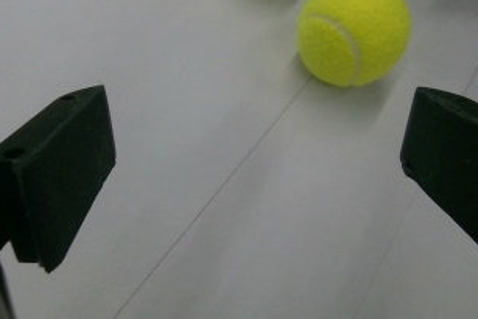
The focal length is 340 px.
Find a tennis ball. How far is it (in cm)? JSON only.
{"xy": [354, 19], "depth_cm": 18.1}
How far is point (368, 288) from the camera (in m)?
0.17
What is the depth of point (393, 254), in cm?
18.0
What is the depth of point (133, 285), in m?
0.16
